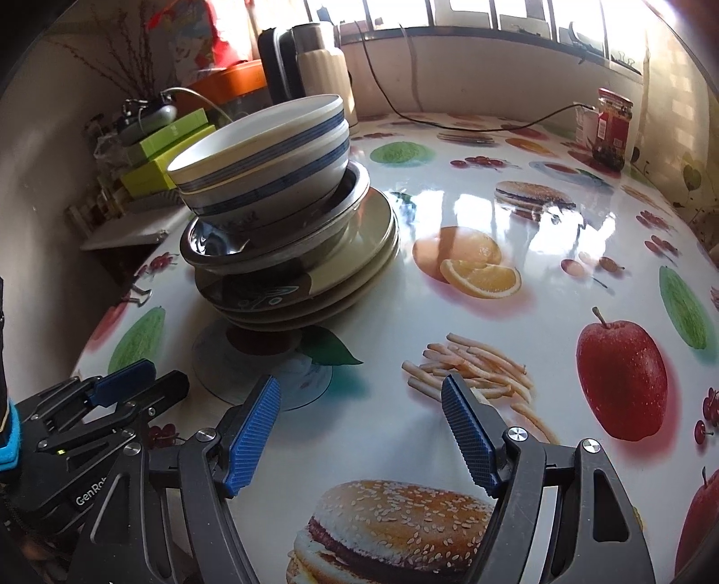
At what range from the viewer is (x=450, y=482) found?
0.315ft

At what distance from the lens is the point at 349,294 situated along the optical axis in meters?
0.152

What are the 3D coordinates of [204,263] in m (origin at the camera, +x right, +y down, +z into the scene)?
(-0.080, -0.021, 0.126)

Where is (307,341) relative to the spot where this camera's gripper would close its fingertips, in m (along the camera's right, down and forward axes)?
(-0.032, -0.015, 0.030)

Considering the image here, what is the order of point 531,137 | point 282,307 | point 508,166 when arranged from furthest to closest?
point 531,137
point 508,166
point 282,307

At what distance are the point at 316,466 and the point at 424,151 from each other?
0.369 metres

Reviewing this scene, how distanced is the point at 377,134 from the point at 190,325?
415 mm

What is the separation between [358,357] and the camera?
0.146 meters

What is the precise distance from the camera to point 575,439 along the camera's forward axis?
9.1 centimetres

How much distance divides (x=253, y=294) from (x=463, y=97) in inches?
24.50

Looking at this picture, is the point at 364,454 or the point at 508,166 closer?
the point at 364,454

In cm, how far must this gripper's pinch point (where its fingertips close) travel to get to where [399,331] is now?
3.8

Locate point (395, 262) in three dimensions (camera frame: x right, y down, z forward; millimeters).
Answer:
(25, -29, 188)

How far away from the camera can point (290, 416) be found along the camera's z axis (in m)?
0.130

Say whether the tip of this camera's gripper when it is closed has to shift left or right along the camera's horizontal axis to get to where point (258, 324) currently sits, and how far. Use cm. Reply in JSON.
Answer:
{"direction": "left", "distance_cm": 5.9}

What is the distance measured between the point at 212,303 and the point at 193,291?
0.092 meters

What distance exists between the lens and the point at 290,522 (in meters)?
0.093

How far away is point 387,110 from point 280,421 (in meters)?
0.664

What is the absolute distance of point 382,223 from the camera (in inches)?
6.59

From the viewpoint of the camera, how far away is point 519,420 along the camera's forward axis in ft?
0.348

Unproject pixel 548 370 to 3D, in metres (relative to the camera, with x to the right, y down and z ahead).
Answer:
(0.100, 0.035, 0.118)

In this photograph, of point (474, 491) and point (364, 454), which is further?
point (364, 454)

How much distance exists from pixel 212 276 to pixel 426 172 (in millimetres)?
242

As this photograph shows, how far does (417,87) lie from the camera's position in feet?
1.544

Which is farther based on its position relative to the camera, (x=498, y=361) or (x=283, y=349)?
(x=283, y=349)

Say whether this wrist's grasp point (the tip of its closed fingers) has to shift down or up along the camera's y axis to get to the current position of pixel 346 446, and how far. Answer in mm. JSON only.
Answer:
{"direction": "down", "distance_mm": 29}

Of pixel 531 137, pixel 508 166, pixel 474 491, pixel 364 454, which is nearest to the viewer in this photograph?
pixel 474 491
